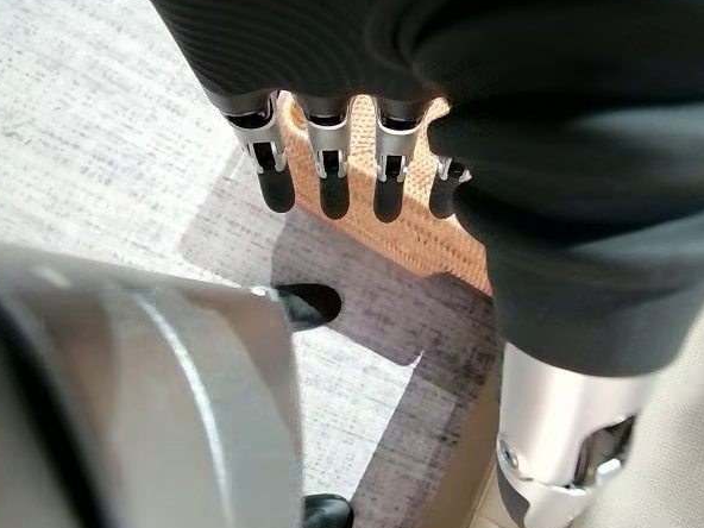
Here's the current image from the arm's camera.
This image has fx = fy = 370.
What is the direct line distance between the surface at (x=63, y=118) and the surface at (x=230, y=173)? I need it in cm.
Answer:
23 centimeters or so.
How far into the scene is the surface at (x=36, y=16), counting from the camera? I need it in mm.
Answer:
About 558 millimeters from the camera.
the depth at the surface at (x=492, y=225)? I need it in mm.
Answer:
I'd estimate 64 millimeters.
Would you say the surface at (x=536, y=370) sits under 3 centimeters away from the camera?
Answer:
no
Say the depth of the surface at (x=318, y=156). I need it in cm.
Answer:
Roughly 16 centimeters.
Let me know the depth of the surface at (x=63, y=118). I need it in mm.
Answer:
The depth is 545 millimeters.
